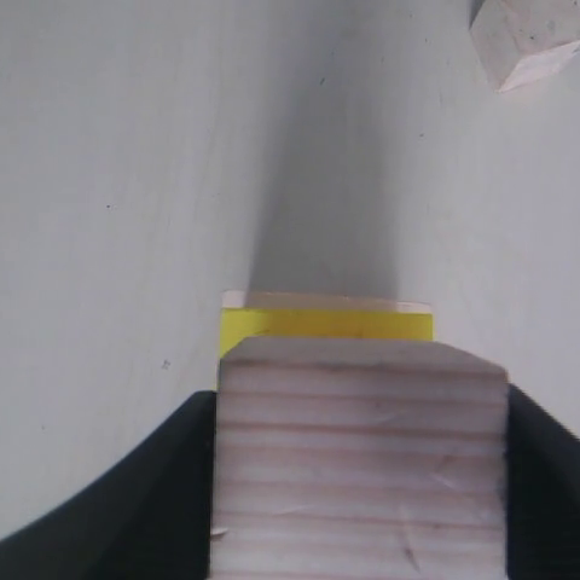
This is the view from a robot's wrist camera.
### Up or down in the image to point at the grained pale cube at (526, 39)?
up

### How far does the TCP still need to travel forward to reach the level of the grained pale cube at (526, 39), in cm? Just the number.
21.8

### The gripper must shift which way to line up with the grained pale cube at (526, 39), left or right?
right

